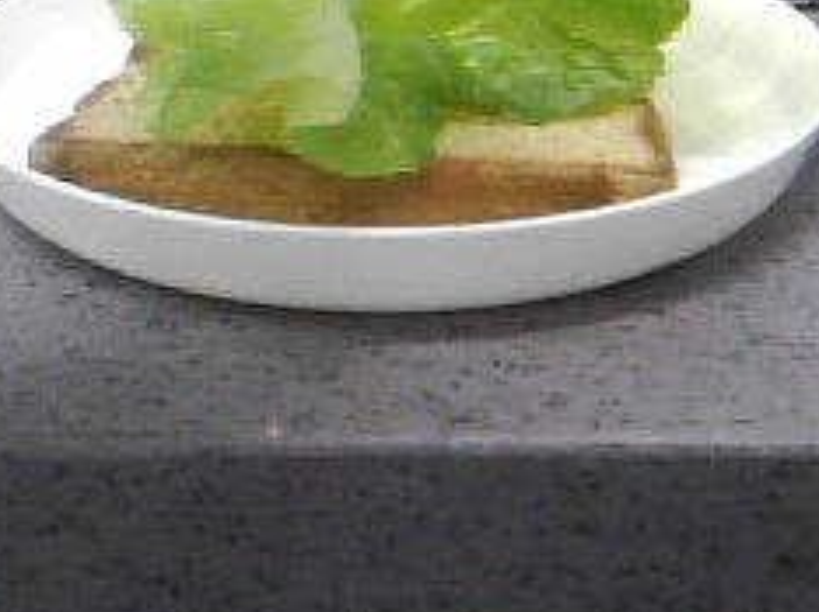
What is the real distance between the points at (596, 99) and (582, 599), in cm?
10.0
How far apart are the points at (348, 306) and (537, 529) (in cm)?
4.9
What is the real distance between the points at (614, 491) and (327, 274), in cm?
5.8
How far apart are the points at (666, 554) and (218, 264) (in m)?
0.085
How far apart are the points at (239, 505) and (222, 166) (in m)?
0.069
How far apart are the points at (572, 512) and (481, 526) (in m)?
0.014
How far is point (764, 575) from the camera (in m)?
0.267
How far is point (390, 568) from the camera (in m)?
0.267
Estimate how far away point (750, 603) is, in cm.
26.9
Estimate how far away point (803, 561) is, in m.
0.266
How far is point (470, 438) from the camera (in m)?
0.261
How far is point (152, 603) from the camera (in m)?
0.269
